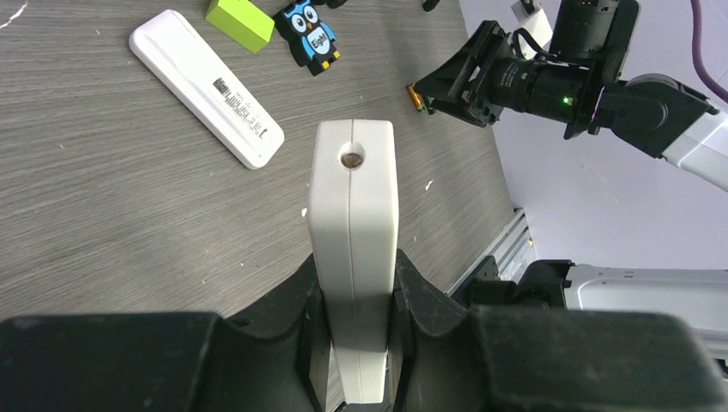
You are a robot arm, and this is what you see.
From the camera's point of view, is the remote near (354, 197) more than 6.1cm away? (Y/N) Y.
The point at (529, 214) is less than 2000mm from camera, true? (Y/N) Y.
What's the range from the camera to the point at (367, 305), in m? 0.103m.
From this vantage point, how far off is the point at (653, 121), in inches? 13.4in.
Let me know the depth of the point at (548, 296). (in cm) 46.7cm.
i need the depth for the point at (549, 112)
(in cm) 39.8cm.
